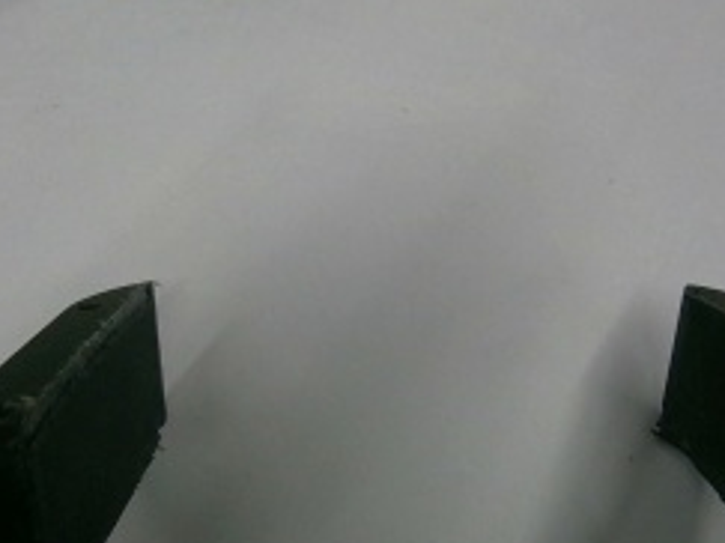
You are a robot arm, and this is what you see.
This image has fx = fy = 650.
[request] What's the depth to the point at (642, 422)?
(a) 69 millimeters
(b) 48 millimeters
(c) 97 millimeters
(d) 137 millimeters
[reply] (c) 97 millimeters
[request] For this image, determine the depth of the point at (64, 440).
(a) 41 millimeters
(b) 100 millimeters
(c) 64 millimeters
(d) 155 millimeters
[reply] (c) 64 millimeters
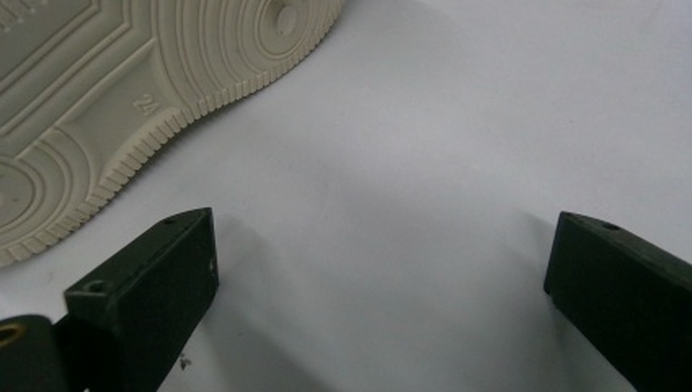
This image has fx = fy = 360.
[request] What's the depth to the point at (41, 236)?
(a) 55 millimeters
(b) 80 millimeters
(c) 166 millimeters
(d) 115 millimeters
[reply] (d) 115 millimeters
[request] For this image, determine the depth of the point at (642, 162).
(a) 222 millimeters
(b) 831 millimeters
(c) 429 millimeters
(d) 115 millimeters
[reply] (d) 115 millimeters
